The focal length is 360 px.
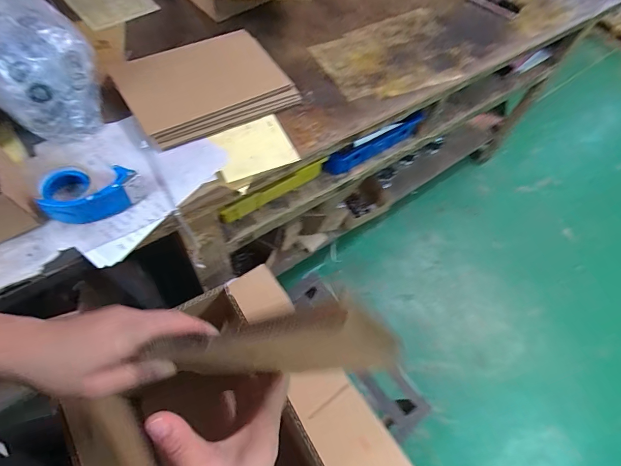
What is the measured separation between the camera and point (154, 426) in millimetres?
243

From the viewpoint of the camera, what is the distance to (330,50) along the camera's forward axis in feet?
3.017

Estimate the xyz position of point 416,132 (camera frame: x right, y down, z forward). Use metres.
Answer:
(0.313, -0.296, 1.050)

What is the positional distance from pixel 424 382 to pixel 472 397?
18.3cm

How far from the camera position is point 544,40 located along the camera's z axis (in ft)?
3.418

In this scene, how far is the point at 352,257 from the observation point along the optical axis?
60.50 inches

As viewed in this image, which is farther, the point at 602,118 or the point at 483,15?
the point at 602,118

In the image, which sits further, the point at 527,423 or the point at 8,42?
the point at 527,423

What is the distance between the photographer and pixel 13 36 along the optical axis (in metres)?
0.606

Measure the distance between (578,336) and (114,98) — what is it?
5.997 ft

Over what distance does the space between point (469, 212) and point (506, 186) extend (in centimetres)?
27.0

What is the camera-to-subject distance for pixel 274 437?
28.8 centimetres

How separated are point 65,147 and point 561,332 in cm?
178.7

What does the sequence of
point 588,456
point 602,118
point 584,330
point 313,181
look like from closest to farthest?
point 313,181 → point 588,456 → point 584,330 → point 602,118

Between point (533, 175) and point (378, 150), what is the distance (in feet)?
3.907

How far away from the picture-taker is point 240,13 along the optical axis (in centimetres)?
87.7

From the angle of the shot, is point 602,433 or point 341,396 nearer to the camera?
point 341,396

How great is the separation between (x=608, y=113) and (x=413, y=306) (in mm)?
1607

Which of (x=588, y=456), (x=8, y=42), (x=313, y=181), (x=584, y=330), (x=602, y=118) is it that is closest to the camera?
(x=8, y=42)

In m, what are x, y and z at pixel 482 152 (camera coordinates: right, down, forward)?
(0.833, -0.391, 1.730)

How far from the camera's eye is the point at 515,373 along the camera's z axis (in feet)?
4.442

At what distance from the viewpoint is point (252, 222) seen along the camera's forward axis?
915 millimetres

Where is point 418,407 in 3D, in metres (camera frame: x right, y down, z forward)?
(0.310, 0.501, 1.026)
